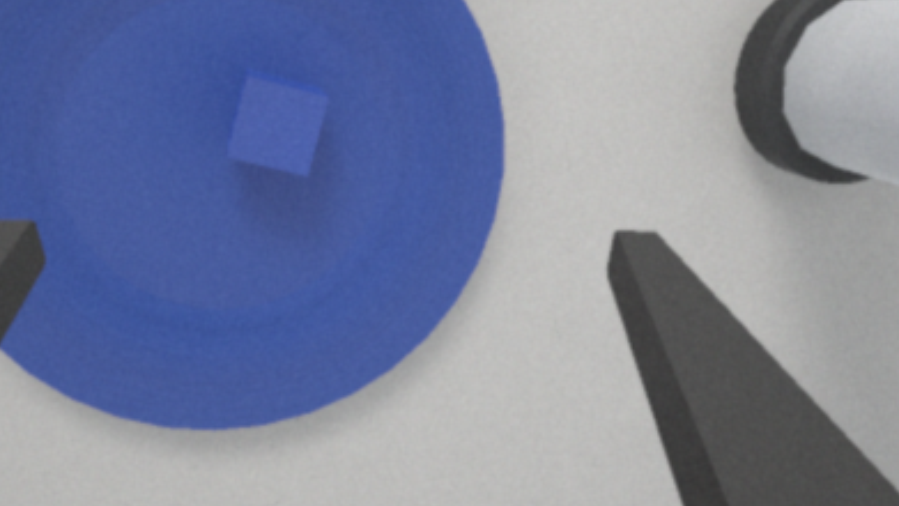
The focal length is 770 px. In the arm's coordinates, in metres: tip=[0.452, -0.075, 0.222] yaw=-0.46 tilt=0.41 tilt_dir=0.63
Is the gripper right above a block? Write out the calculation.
Block: at (277, 123)
Going straight down, the gripper lands at: (272, 99)
Error right in the image ≈ 0.002 m
Error up in the image ≈ -0.008 m
Image right, in the arm's axes = (cos(yaw), sin(yaw)) = (cos(-0.46), sin(-0.46)) = (0.896, -0.444)
Image up, in the arm's axes = (-sin(yaw), cos(yaw)) = (0.444, 0.896)
Move = error right × image right + error up × image up = 0.002 × (0.896, -0.444) + (-0.008) × (0.444, 0.896) = (-0.002, -0.008) m
New position = tip + move = (0.452, -0.075) + (-0.002, -0.008) = (0.450, -0.083) m
Distance to move = √((-0.002)² + (-0.008)²) = 0.008 m
Lined up (within 0.02 m)? 0.008 < 0.02, so yes
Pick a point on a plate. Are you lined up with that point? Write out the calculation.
Plate: at (136, 118)
Going straight down, the gripper lands at: (272, 99)
Error right in the image ≈ -0.050 m
Error up in the image ≈ -0.010 m
Image right, in the arm's axes = (cos(yaw), sin(yaw)) = (cos(-0.46), sin(-0.46)) = (0.896, -0.444)
Image up, in the arm's axes = (-sin(yaw), cos(yaw)) = (0.444, 0.896)
Move = error right × image right + error up × image up = -0.050 × (0.896, -0.444) + (-0.010) × (0.444, 0.896) = (-0.049, 0.013) m
New position = tip + move = (0.452, -0.075) + (-0.049, 0.013) = (0.403, -0.062) m
Distance to move = √((-0.049)² + 0.013²) = 0.051 m
Lined up (within 0.02 m)? 0.051 ≥ 0.02, so no
